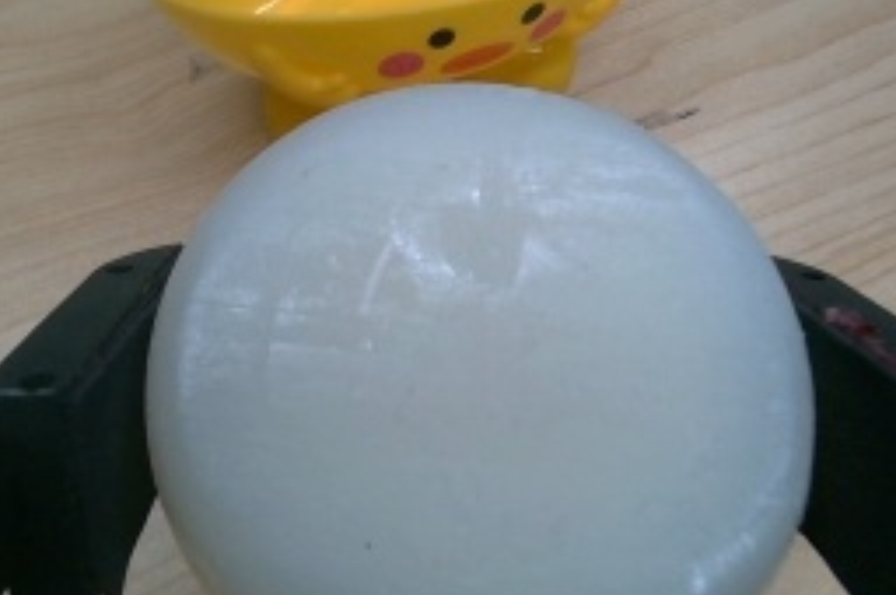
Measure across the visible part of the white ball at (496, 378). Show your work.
Actual span ≈ 6.3 cm
Edges: (148, 378), (806, 378)
Span in pixels = 806 − 148 = 658 px
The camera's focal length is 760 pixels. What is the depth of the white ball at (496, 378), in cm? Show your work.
Depth = focal length × actual span ÷ span in pixels = 760 × 6.3 ÷ 658 = 7.3 cm
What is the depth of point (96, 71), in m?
0.214
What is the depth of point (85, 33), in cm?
22.1
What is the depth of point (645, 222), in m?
0.074
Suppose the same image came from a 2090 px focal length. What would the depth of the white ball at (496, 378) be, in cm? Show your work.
Depth = focal length × actual span ÷ span in pixels = 2090 × 6.3 ÷ 658 = 20.0 cm
